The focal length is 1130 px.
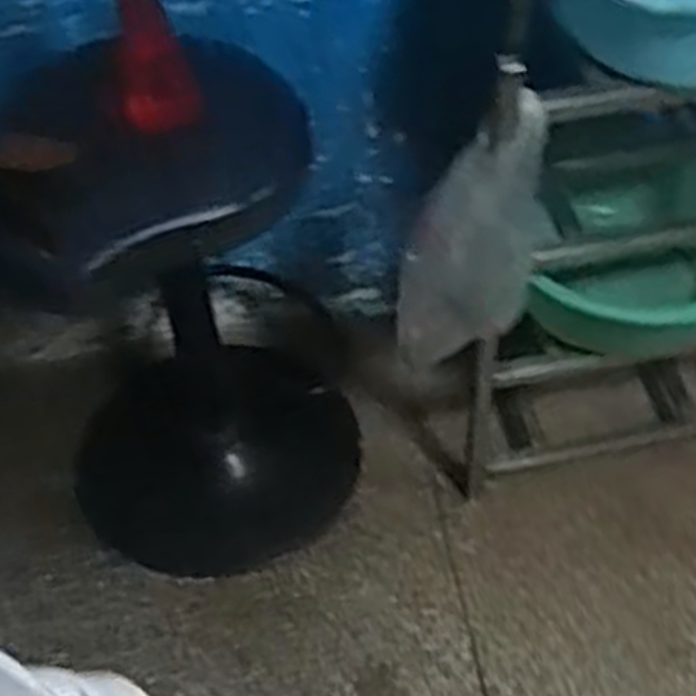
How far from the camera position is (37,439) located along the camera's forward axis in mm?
1630

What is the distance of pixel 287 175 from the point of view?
110.0 centimetres

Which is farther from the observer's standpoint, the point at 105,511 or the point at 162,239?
the point at 105,511

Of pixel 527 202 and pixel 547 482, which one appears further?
pixel 547 482

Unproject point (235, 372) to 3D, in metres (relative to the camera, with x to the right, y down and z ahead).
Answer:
(-0.162, 0.037, 1.647)

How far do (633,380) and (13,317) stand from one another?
890mm

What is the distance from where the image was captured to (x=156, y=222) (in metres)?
1.091

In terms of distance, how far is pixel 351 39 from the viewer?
4.733ft

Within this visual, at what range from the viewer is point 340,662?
1.410m

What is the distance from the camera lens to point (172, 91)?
3.928 ft

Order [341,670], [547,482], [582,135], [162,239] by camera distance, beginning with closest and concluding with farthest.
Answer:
[162,239] < [582,135] < [341,670] < [547,482]

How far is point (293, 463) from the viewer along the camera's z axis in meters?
1.551

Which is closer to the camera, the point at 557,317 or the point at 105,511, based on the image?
the point at 557,317

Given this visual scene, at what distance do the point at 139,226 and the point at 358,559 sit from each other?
2.001 feet

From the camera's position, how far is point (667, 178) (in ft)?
4.430

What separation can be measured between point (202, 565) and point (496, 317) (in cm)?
54.6

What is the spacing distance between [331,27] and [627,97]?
1.573 ft

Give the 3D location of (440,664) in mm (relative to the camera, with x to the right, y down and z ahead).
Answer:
(118, 404, 1407)

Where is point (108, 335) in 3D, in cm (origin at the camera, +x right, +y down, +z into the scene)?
(-35.0, -1.6, 169.1)

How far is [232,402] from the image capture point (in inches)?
63.15

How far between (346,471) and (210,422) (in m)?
0.203

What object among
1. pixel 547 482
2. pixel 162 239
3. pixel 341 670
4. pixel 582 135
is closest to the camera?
pixel 162 239

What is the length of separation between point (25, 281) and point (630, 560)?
913 millimetres
